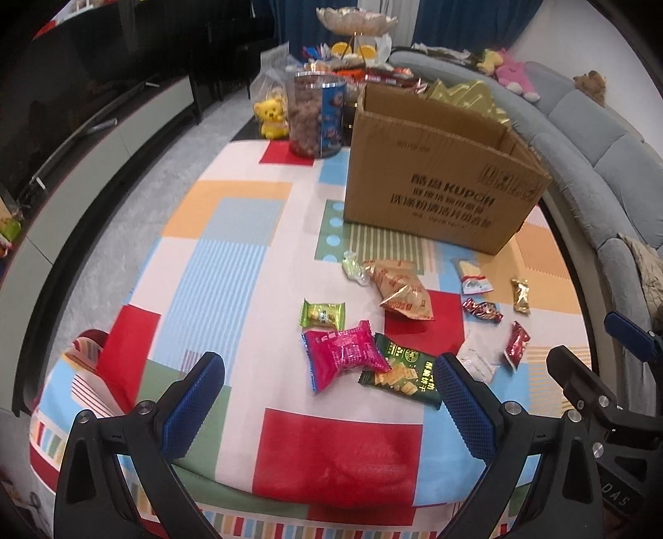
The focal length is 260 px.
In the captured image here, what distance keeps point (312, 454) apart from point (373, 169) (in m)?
0.284

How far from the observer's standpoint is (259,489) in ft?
0.553

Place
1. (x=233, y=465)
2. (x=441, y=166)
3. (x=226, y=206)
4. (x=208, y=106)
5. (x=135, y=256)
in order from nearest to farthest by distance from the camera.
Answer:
(x=233, y=465), (x=441, y=166), (x=226, y=206), (x=135, y=256), (x=208, y=106)

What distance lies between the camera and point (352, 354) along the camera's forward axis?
0.211 m

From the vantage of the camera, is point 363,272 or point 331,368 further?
point 363,272

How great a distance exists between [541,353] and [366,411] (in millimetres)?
252

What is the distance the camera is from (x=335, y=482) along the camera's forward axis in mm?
177

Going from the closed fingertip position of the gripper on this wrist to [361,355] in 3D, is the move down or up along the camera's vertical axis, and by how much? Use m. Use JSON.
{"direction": "down", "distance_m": 0.029}

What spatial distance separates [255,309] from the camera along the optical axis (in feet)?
0.858

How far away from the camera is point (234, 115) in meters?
1.386

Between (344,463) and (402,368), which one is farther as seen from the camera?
(402,368)

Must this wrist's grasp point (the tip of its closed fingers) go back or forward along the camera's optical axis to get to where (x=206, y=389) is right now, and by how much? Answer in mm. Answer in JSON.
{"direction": "back", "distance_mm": 42}

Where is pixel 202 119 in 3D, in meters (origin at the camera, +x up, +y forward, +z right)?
(1.150, 1.377, -0.894)

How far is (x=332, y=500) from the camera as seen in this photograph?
0.548 feet

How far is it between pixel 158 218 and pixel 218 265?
2.834 ft

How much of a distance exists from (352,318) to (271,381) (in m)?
0.103

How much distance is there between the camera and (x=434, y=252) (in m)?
0.312

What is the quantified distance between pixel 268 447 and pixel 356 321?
0.154 m

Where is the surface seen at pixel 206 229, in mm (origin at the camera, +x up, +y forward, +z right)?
(72, 317, -168)

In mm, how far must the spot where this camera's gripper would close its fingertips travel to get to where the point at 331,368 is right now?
89

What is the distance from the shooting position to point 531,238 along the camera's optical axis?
0.347m

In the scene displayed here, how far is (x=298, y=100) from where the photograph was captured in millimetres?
316

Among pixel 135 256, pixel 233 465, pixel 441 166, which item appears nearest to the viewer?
pixel 233 465

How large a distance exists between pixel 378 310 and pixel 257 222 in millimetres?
193

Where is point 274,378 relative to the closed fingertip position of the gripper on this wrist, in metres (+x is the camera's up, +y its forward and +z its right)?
(-0.057, 0.096, -0.051)

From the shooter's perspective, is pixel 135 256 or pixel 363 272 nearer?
pixel 363 272

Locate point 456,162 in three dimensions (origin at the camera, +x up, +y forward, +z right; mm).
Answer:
(120, 213, 128)
